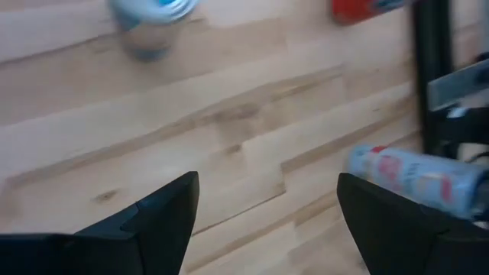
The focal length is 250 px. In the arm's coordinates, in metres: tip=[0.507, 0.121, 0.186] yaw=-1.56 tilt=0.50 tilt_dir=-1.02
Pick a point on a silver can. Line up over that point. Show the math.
Silver can: pixel (150, 19)
Spot straight below the gripper: (187, 142)
Gap right in the image ~ -0.044 m
Gap up in the image ~ 0.079 m
Image right, in the arm's axes = (cos(yaw), sin(yaw)) = (cos(-1.56), sin(-1.56)) = (0.011, -1.000)
Image up, in the arm's axes = (-sin(yaw), cos(yaw)) = (1.000, 0.011)
Move = gap right * image right + gap up * image up = -0.044 * (0.011, -1.000) + 0.079 * (1.000, 0.011) = (0.079, 0.045) m
New position = tip + move = (0.507, 0.121) + (0.079, 0.045) = (0.586, 0.166) m
Length of the move = sqrt(0.079**2 + 0.045**2) = 0.091 m
Lined up already (within 0.02 m)? 0.091 >= 0.02, so no
